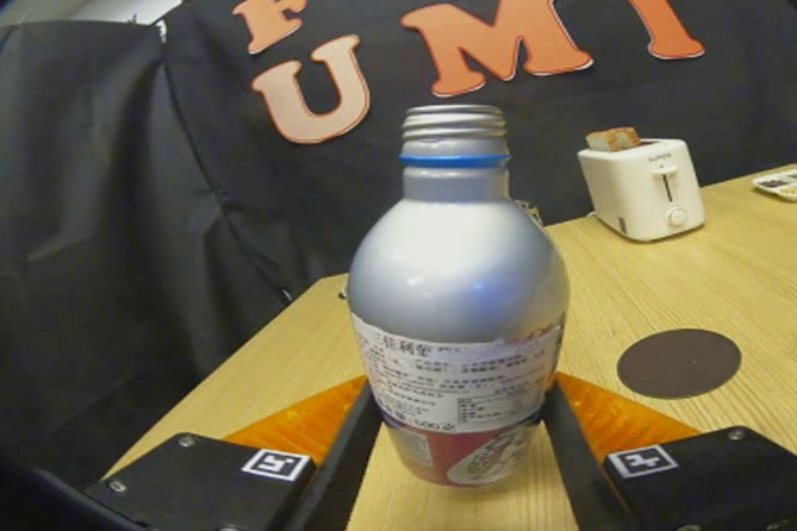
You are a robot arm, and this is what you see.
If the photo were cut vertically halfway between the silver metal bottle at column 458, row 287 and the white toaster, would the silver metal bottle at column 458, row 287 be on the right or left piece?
Left

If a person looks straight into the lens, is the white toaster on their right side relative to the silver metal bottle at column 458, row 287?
No

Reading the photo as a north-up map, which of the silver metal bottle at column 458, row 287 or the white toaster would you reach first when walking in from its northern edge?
The white toaster

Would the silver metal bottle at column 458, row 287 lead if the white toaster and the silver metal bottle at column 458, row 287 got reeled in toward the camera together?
Yes

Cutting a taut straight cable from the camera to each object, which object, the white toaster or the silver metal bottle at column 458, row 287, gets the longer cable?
The white toaster

